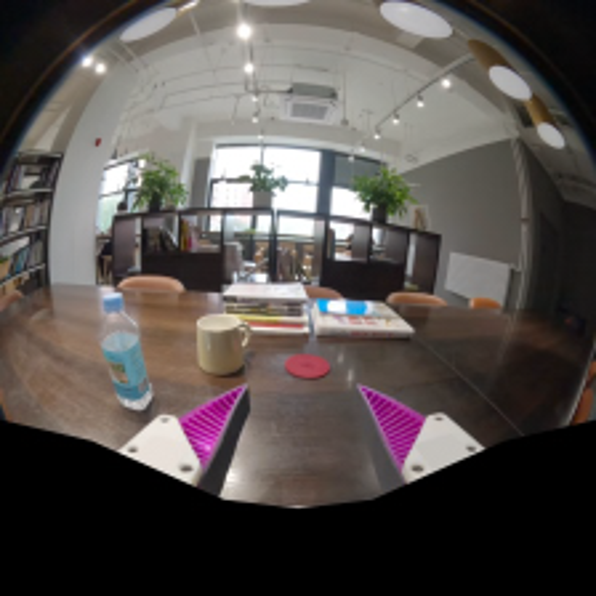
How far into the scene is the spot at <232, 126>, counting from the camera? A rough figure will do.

around 15 feet

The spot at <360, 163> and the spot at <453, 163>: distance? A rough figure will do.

around 10 feet

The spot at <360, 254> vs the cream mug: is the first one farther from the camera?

yep

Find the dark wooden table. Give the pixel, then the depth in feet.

<294, 427>, 1 foot

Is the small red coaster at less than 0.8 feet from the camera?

nope

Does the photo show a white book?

yep

